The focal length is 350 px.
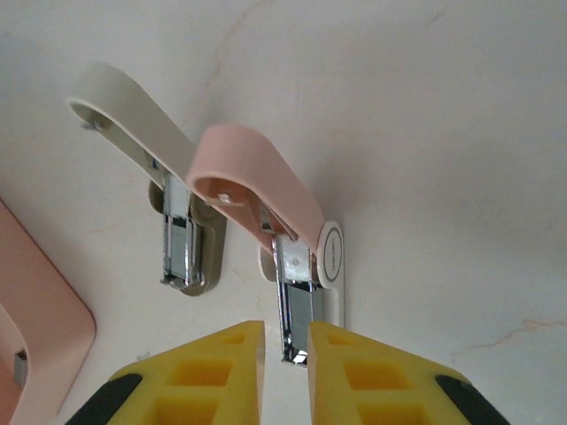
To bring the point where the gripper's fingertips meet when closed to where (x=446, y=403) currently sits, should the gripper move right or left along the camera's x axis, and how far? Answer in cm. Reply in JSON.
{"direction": "right", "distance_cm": 2.5}

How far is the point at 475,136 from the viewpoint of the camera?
0.395 ft

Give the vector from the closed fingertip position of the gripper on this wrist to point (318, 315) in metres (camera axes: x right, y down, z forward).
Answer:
(0.013, 0.007, 0.042)

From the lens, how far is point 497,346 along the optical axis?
124 mm

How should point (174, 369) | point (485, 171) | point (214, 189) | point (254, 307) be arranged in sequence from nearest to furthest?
point (174, 369) → point (214, 189) → point (485, 171) → point (254, 307)

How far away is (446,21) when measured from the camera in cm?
12.1

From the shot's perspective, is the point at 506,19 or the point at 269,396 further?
the point at 269,396

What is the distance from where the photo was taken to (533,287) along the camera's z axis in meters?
0.117

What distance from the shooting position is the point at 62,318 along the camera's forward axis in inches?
8.30

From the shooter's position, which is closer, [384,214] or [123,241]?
[384,214]

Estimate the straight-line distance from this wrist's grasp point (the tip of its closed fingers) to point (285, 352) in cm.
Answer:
5.4

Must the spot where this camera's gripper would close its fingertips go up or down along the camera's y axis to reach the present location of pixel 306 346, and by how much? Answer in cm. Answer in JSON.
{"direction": "down", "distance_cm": 2.0}

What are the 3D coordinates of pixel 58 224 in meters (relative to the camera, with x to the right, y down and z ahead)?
(-0.152, 0.008, 0.235)

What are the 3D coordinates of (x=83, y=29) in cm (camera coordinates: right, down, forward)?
(-11.7, -10.8, 20.4)

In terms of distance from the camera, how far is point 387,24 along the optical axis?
0.129 meters

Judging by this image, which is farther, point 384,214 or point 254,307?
point 254,307

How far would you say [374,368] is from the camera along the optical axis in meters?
0.071

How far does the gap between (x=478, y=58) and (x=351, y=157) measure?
0.054m

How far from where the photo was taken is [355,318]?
0.481 feet

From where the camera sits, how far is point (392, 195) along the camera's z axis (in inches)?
5.31

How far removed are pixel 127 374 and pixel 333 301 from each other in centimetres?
9.2

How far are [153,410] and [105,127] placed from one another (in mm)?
92

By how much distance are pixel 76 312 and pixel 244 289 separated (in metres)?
0.127

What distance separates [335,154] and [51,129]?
0.195 metres

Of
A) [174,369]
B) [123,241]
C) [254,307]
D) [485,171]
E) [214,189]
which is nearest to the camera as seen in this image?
[174,369]

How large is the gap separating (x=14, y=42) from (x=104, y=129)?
0.639 ft

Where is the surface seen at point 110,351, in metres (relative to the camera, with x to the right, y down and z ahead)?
(-0.111, 0.090, 0.223)
